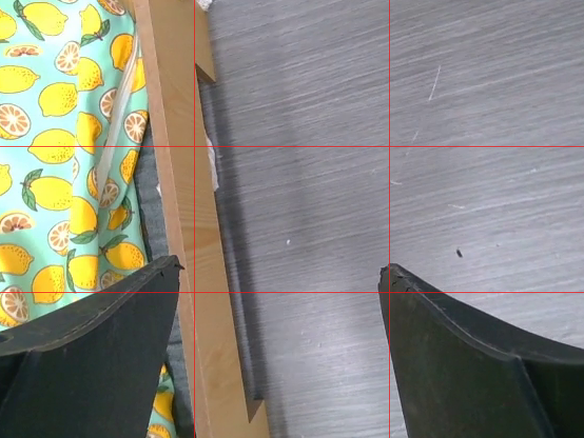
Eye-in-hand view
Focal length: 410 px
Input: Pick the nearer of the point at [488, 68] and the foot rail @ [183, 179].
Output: The foot rail @ [183, 179]
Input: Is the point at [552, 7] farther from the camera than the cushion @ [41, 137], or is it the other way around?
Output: The point at [552, 7]
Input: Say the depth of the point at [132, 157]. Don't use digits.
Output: Twenty-five centimetres
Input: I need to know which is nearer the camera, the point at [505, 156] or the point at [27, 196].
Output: The point at [27, 196]
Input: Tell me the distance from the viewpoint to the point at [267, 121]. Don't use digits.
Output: Thirty-four centimetres
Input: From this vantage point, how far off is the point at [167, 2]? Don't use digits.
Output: Twenty-six centimetres
